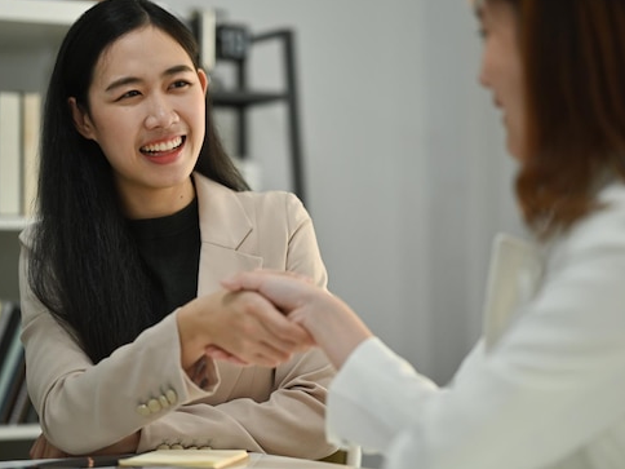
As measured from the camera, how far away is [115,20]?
3.76 meters

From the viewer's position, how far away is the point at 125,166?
3.77 m

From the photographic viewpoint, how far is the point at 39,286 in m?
3.60

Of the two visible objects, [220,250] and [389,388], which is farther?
[220,250]

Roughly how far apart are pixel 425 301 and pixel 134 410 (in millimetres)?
5869

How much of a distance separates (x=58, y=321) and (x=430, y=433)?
71.1 inches

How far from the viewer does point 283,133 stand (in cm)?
835

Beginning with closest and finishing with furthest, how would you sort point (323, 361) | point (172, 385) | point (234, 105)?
point (172, 385) → point (323, 361) → point (234, 105)

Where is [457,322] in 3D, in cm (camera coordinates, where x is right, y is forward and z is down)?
(58, 880, 35)

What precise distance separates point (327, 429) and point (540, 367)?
1.95 ft

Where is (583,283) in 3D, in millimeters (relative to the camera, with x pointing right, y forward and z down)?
(214, 1744, 39)

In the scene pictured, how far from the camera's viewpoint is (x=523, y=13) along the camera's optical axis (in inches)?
77.0

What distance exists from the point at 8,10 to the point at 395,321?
3746 millimetres

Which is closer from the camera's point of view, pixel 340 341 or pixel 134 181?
pixel 340 341

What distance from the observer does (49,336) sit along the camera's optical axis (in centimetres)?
348

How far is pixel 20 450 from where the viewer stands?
5.50 metres

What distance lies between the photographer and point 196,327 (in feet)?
9.48

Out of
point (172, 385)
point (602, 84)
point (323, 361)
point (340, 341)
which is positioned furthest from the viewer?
point (323, 361)

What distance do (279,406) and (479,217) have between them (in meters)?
5.42

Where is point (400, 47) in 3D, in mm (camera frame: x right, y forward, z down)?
(356, 8874, -754)

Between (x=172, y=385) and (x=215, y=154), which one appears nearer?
(x=172, y=385)

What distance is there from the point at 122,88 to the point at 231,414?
71cm

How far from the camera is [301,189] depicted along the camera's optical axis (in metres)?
7.99
